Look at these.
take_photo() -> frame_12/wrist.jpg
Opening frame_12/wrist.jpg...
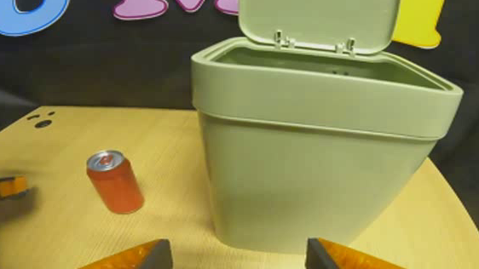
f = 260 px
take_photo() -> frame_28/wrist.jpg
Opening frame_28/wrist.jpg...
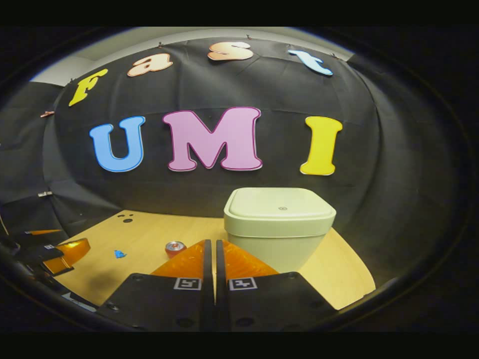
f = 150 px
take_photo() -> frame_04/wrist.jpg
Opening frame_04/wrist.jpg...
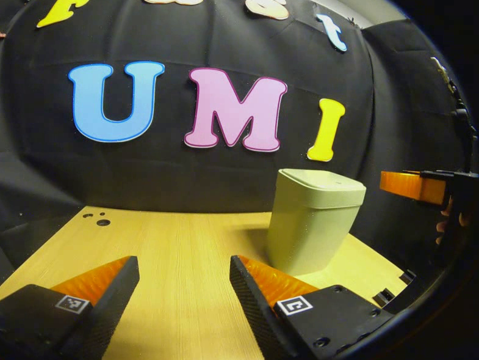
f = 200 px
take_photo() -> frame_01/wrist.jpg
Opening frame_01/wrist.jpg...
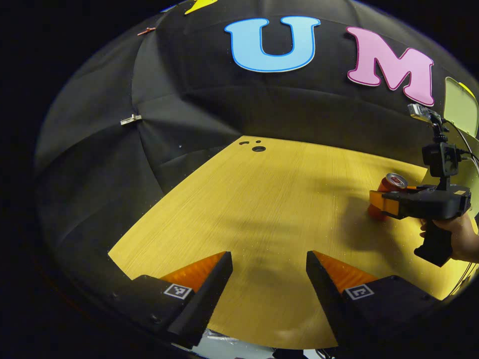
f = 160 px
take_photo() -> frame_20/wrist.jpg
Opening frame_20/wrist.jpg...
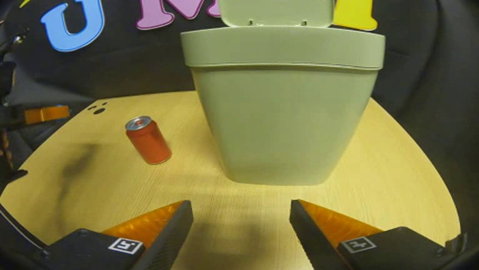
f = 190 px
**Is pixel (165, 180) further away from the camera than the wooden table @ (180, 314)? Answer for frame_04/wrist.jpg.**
yep

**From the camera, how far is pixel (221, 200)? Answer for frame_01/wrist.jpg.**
40.4 centimetres

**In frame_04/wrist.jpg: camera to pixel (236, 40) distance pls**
53.9 centimetres

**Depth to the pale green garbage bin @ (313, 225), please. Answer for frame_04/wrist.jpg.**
41.1 centimetres

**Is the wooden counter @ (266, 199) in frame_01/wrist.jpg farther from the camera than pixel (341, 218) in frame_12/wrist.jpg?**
yep

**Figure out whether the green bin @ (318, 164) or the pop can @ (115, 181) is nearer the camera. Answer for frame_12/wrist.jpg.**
the green bin

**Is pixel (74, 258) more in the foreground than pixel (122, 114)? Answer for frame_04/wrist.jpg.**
yep

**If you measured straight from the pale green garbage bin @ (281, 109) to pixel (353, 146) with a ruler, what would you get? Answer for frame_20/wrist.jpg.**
27.5 centimetres

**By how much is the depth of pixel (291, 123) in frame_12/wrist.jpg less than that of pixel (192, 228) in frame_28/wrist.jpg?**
47.3 centimetres

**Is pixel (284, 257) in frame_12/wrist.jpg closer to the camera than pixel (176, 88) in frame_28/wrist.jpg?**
yep

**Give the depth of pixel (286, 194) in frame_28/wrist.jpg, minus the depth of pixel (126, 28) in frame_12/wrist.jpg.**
-14.5 centimetres

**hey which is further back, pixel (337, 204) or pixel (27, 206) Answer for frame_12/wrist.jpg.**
pixel (27, 206)

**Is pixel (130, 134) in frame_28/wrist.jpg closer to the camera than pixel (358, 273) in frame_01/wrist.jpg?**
nope

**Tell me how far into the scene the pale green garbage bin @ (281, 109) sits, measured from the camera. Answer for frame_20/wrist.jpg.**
18.6 centimetres

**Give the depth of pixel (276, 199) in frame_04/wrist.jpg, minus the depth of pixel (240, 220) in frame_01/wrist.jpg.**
23.3 centimetres

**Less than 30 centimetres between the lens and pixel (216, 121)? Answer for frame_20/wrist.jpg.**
yep

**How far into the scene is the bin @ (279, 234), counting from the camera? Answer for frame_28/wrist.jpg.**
24.3 centimetres

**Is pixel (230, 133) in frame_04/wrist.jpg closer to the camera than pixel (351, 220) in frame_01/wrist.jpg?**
nope

